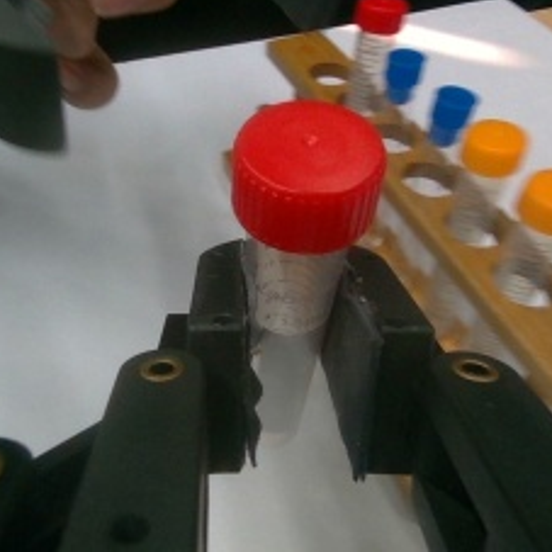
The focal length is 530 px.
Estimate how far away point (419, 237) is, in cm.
21.3
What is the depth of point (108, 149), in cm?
38.1
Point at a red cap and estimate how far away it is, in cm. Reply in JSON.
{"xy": [310, 151], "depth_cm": 5.8}
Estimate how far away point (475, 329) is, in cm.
21.5
